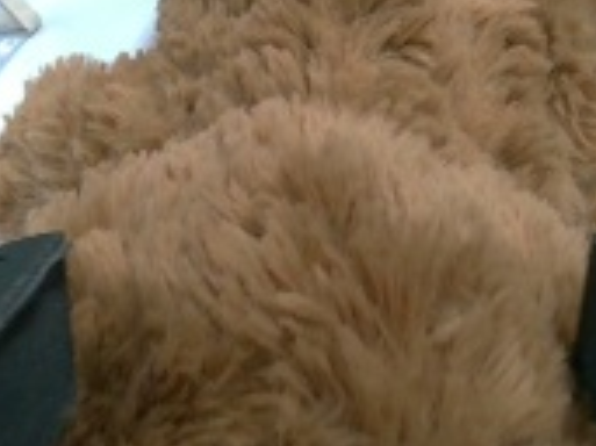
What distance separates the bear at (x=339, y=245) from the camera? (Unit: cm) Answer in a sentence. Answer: The range from the camera to the bear at (x=339, y=245) is 8.2 centimeters.
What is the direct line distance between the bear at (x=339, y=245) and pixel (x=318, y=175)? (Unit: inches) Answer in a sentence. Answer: A string stretched from the bear at (x=339, y=245) to pixel (x=318, y=175) would measure 0.4 inches.
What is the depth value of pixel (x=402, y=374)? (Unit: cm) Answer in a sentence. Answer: Pixel (x=402, y=374) has a depth from the camera of 7.6 centimeters.
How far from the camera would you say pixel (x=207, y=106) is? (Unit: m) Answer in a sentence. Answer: Along the camera's viewing axis, pixel (x=207, y=106) is 0.135 meters out.
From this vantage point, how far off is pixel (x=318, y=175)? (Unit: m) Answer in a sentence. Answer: From the viewpoint of this photo, pixel (x=318, y=175) is 0.087 meters away.
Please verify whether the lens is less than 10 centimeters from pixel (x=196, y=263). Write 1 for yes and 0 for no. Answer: 1
